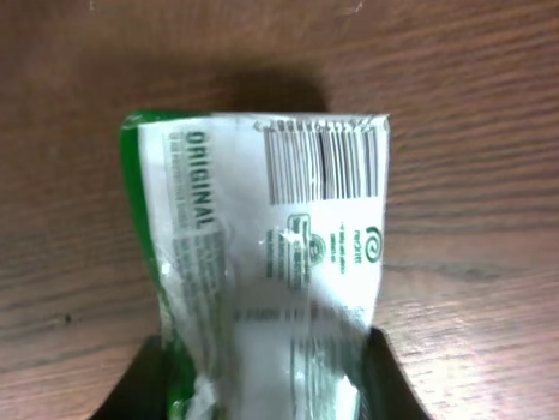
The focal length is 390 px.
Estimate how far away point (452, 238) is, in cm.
11.0
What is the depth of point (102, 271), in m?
0.113
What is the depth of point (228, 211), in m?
0.074
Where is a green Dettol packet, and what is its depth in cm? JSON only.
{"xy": [257, 186], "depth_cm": 7.4}
